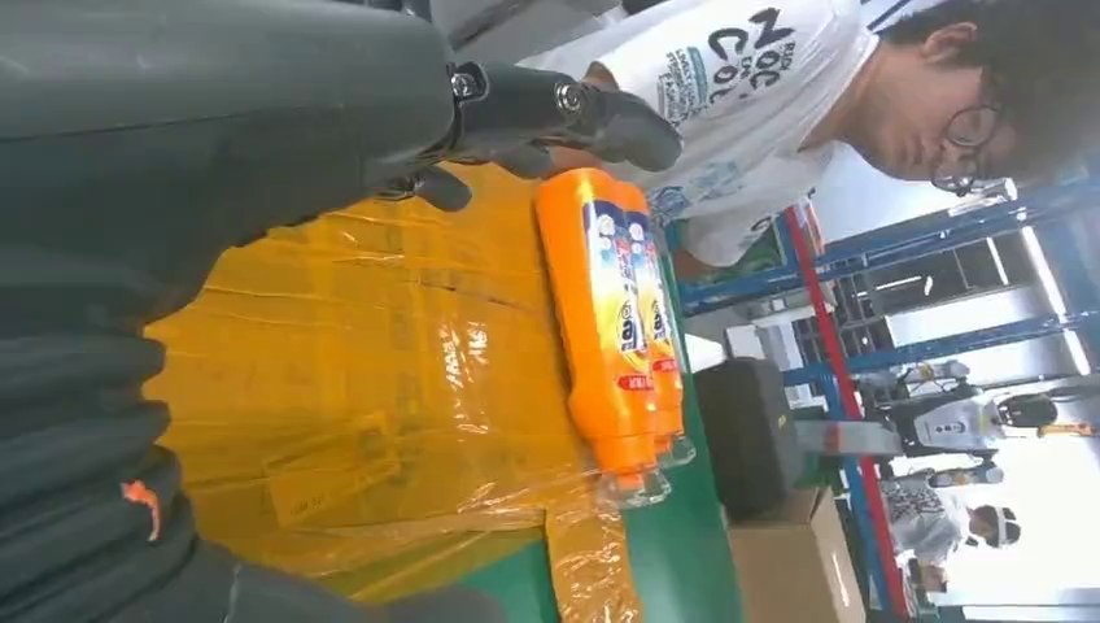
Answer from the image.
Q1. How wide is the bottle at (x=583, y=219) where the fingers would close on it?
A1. Around 6.9 centimeters, I'd say.

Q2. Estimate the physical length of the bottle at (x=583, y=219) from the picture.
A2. I make the bottle at (x=583, y=219) about 29.5 centimeters.

